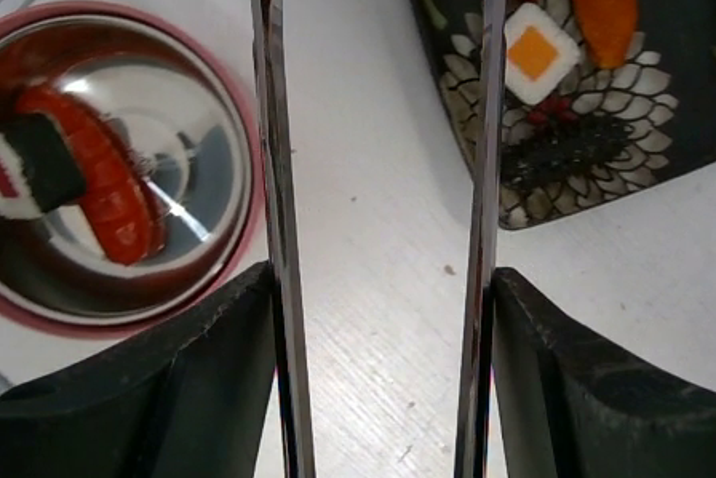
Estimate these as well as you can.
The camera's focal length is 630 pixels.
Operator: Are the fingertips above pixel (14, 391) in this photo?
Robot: Yes.
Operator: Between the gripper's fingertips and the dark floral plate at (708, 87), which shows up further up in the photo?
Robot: The dark floral plate at (708, 87).
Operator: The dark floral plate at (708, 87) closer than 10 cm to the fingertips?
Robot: No.
